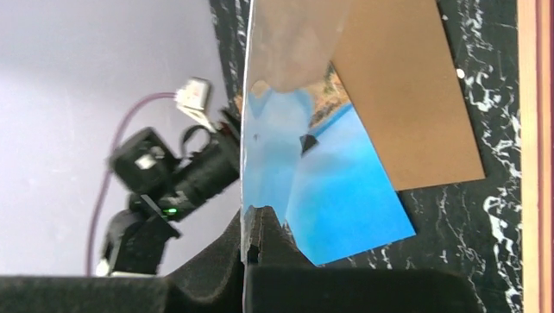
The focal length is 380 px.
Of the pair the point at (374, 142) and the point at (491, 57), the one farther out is the point at (374, 142).
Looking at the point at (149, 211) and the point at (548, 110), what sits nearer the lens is the point at (548, 110).
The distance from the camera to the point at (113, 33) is 76.2 centimeters.
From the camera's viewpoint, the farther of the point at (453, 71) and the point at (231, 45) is the point at (231, 45).
